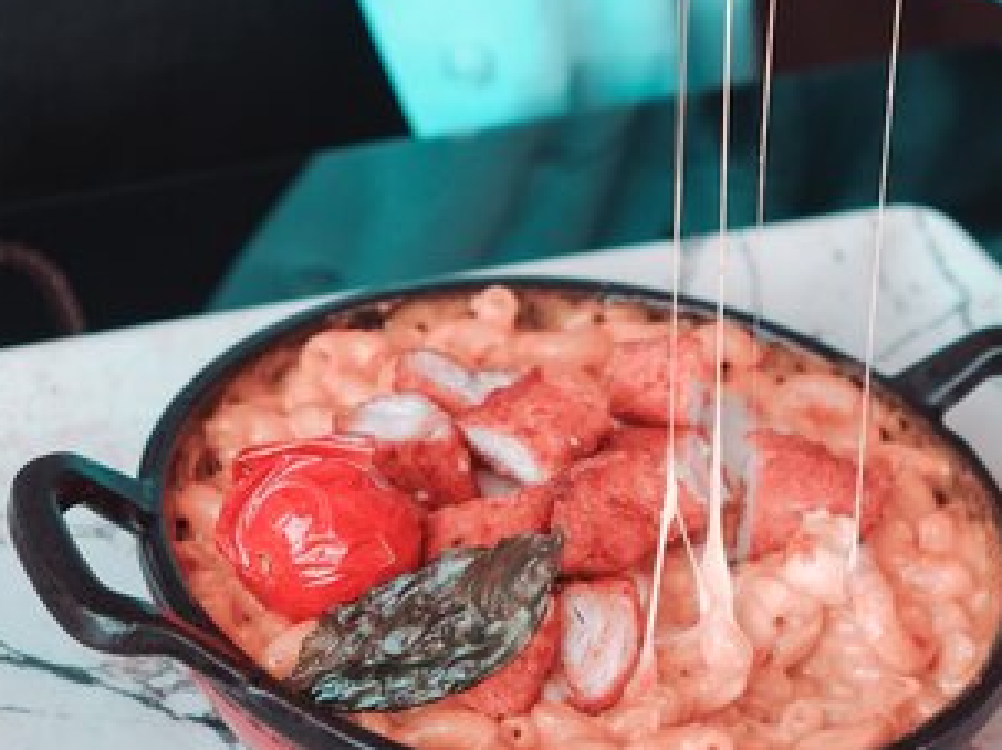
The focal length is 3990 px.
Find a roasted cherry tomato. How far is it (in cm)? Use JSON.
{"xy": [313, 525], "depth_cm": 72.5}
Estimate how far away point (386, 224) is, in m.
0.950
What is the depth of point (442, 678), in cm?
70.1
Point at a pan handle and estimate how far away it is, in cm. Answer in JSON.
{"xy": [87, 589], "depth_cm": 71.3}
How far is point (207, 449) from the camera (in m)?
0.780
